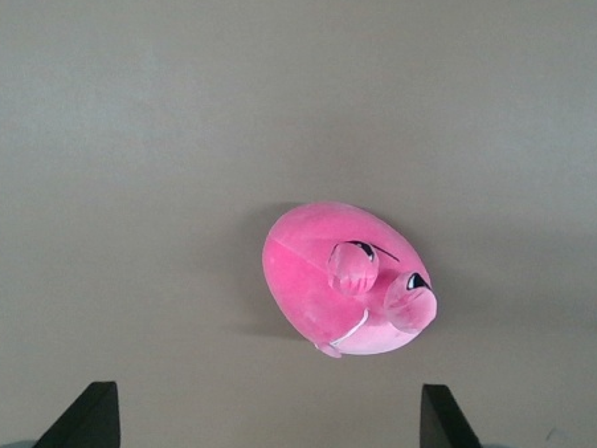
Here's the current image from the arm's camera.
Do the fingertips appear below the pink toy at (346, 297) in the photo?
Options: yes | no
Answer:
yes
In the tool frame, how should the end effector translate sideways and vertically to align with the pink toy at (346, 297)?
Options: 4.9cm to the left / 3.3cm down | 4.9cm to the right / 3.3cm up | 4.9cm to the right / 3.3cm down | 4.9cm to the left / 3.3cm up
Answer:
4.9cm to the right / 3.3cm down
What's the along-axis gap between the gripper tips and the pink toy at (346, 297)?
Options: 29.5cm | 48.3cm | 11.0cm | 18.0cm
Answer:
29.5cm
